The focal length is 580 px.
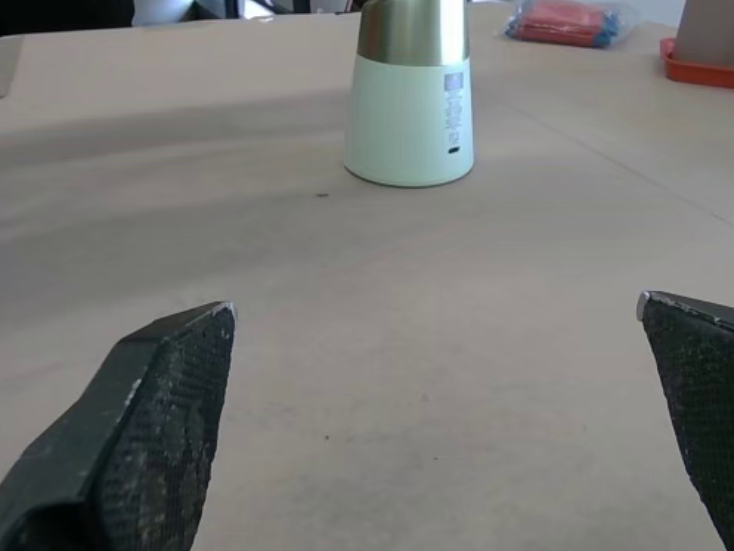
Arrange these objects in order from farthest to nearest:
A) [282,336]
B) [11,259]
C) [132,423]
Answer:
[11,259], [282,336], [132,423]

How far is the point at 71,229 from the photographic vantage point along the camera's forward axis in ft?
0.96

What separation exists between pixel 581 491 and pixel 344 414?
76 mm

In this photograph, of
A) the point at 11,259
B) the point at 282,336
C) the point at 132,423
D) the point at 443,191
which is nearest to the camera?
the point at 132,423

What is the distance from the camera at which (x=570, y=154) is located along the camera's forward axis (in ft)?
1.22

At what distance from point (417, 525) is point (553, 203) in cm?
21.1

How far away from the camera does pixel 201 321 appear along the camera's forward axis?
0.09 metres

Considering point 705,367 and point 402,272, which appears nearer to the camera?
point 705,367

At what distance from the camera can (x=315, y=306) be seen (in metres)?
0.24

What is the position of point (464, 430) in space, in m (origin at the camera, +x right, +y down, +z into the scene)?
(0.032, 0.050, 0.186)

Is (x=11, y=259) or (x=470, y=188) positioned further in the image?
(x=470, y=188)

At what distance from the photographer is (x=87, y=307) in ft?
0.79

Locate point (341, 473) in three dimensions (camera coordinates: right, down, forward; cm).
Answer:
(-0.7, 5.9, 17.4)

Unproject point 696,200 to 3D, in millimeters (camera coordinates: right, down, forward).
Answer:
(188, -43, 317)

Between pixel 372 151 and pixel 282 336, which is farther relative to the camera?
pixel 372 151

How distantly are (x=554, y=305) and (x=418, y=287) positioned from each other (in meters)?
0.06

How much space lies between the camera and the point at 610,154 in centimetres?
37.3

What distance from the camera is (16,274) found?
0.26 metres

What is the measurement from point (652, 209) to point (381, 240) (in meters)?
0.15

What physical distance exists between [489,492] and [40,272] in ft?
0.70

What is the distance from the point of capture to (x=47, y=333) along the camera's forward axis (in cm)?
22.8

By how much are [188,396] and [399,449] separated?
4.43 inches

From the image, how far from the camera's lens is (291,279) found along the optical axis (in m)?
0.26
